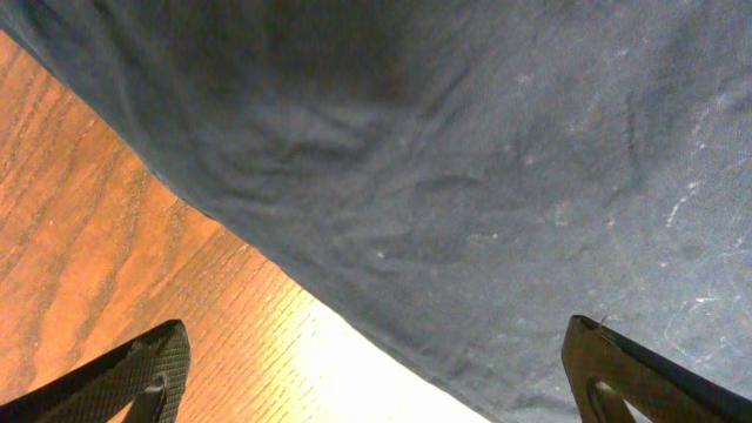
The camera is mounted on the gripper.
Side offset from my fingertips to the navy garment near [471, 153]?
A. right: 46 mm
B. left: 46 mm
A
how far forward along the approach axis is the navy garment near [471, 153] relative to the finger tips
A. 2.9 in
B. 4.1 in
B
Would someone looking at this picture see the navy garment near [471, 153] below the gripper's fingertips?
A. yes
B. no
B
